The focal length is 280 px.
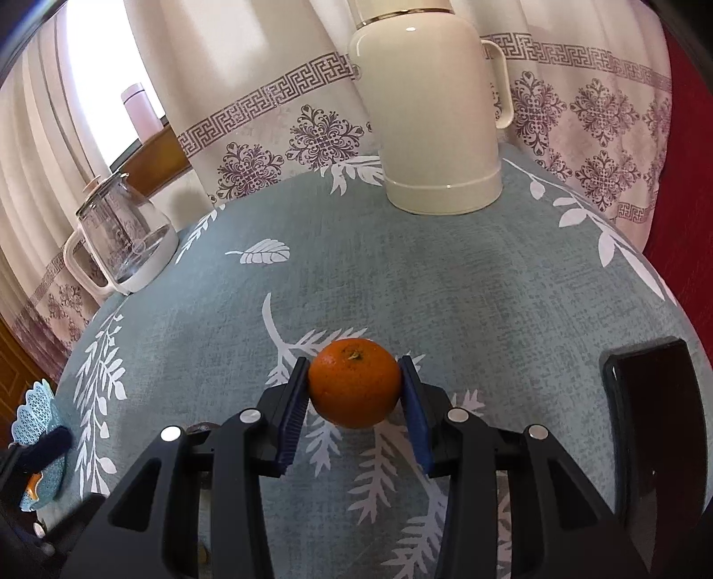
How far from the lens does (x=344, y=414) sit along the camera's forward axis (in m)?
0.10

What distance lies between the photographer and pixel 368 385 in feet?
0.32

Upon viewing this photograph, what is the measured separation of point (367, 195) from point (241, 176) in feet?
0.98

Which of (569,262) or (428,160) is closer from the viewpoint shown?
(569,262)

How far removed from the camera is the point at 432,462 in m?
0.06

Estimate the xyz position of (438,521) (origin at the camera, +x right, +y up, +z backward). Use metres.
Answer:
(0.035, -0.094, -0.080)

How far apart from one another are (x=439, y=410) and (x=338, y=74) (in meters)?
0.45

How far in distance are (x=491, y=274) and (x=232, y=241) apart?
0.961 feet

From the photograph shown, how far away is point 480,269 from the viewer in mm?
170

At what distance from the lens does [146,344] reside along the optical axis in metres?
0.23

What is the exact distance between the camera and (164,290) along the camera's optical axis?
0.30 meters

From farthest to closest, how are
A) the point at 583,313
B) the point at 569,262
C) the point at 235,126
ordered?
the point at 235,126
the point at 569,262
the point at 583,313

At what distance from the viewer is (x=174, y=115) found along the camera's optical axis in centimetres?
32.5

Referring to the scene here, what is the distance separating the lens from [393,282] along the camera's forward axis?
0.608 ft

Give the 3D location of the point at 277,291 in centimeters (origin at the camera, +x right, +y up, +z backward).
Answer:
(-6.1, 0.2, -21.5)

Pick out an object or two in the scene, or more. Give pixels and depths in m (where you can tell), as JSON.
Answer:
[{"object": "worktop", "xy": [446, 276], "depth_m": 0.175}, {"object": "cream thermos jug", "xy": [428, 107], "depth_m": 0.170}, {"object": "glass kettle", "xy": [123, 238]}, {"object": "pink bottle", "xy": [141, 109]}]

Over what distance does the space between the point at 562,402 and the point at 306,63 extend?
0.49 meters
